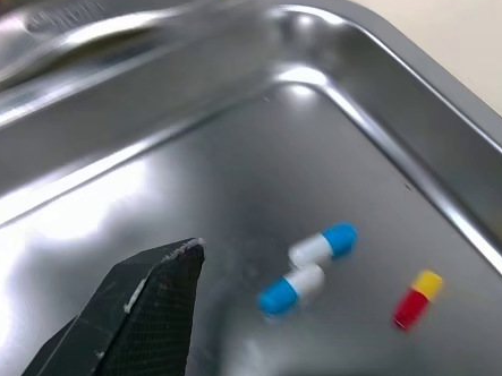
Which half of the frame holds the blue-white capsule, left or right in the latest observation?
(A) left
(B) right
B
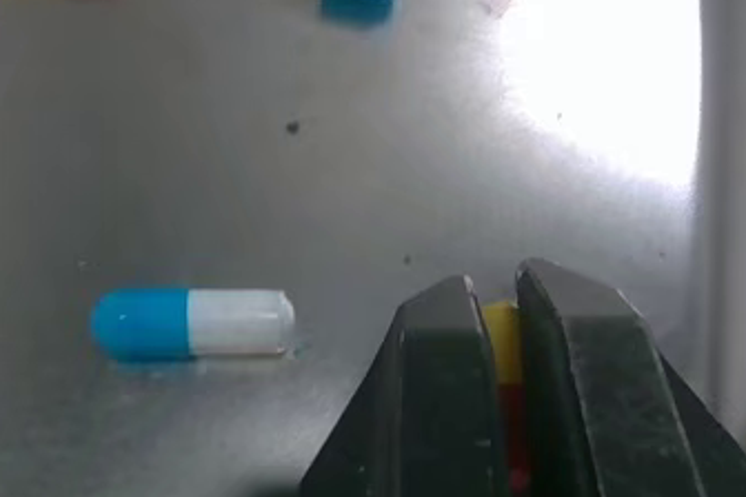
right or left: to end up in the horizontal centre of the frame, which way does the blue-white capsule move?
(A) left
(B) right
B
